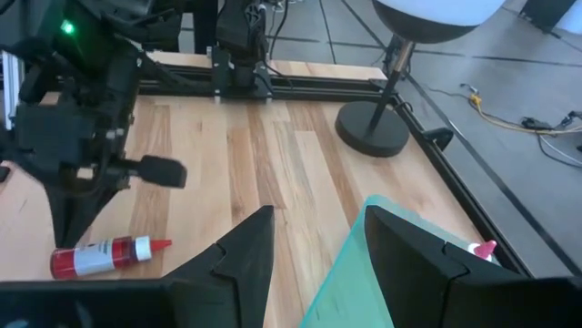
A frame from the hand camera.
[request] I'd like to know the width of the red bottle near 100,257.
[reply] 3.3 centimetres
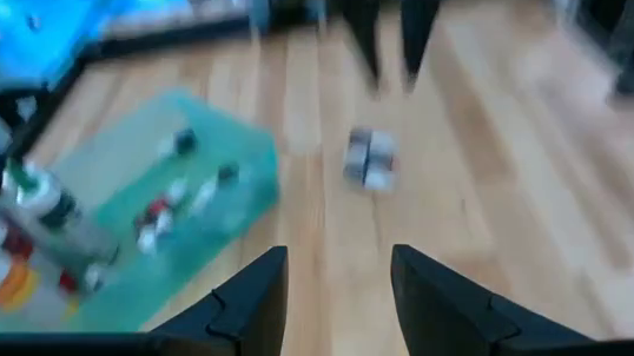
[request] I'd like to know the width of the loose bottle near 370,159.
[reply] 4.6 centimetres
